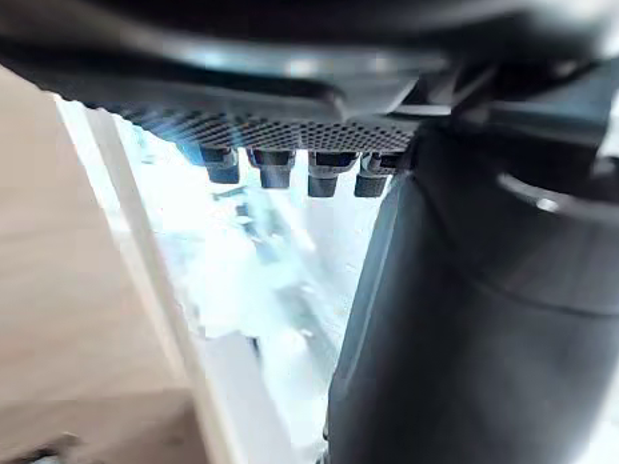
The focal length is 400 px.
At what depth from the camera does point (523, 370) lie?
4.9 cm

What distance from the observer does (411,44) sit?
0.146ft

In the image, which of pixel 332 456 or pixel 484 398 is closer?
pixel 484 398

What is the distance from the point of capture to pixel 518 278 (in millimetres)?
46

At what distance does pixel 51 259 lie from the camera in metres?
0.215

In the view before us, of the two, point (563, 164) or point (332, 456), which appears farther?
point (332, 456)

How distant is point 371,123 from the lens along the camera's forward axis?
0.218 ft

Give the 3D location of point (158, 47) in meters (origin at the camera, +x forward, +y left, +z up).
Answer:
(0.046, 0.018, 0.022)

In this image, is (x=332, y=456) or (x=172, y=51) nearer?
(x=172, y=51)

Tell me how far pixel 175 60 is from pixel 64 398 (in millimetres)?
294

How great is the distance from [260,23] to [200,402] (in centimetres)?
34.4

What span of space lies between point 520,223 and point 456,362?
20mm

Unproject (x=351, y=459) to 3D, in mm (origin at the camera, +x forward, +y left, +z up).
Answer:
(67, -7, -38)

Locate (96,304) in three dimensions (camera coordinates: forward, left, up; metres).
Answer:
(0.242, 0.129, -0.044)

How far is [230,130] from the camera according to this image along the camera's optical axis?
75 millimetres

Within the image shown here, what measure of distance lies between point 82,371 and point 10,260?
0.095 metres

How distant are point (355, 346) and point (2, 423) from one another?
29.6 cm

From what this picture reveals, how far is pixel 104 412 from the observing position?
0.288 m

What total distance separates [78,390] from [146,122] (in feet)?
0.869

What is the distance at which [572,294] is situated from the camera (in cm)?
4.5

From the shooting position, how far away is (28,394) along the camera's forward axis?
25.2cm
